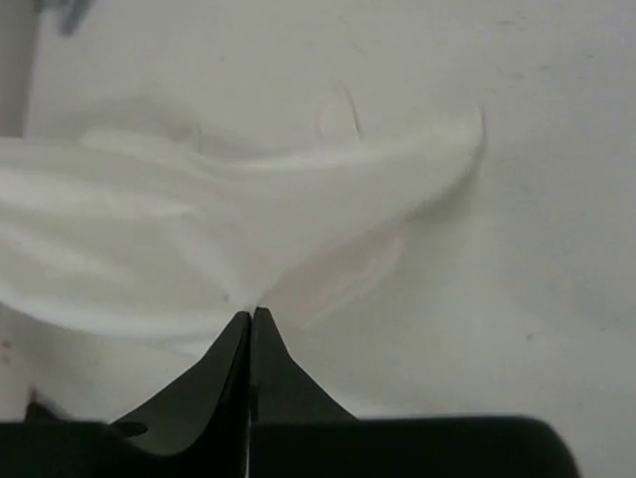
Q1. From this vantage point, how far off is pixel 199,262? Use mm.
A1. 271 mm

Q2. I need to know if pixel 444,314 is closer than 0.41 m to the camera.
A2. yep

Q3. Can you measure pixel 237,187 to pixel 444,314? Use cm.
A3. 13.9 cm

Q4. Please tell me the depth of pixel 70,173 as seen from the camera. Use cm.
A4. 29.7 cm

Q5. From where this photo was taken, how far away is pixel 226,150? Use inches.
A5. 16.1 in

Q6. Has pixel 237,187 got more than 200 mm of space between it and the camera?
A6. yep

